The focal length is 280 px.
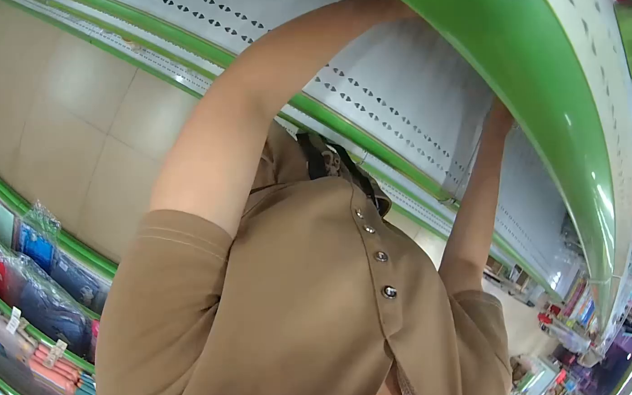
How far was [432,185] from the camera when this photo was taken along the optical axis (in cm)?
43.3

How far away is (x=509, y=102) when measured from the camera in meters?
0.071

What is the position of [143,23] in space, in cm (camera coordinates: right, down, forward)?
(-22.1, -22.6, 25.8)

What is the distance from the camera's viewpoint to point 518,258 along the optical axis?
0.584 metres

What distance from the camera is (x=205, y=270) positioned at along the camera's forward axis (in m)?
0.146

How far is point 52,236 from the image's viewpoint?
0.917 m

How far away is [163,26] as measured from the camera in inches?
10.47

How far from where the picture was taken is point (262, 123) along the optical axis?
0.756 feet

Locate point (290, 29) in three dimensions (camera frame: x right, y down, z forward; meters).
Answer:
(-0.020, -0.154, 0.222)

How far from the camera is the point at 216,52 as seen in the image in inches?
11.81

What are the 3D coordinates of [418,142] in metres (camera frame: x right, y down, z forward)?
(0.159, -0.082, 0.404)

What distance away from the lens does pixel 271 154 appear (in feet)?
1.313
